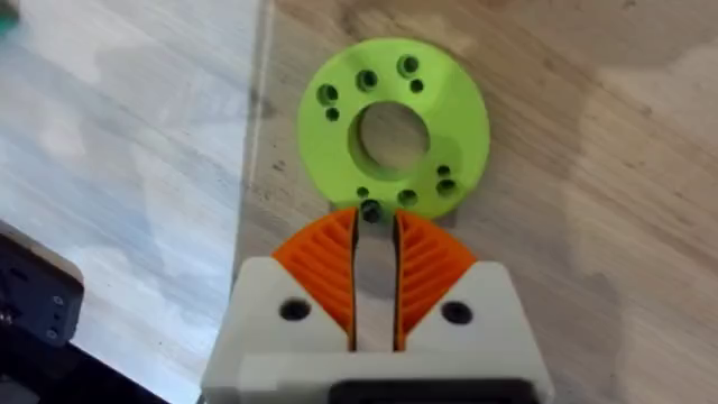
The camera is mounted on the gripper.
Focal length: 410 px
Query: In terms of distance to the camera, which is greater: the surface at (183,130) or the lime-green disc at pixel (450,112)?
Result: The surface at (183,130).
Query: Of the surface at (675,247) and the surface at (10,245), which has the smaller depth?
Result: The surface at (675,247).
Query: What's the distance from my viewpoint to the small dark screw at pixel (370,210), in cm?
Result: ~20.0 centimetres.
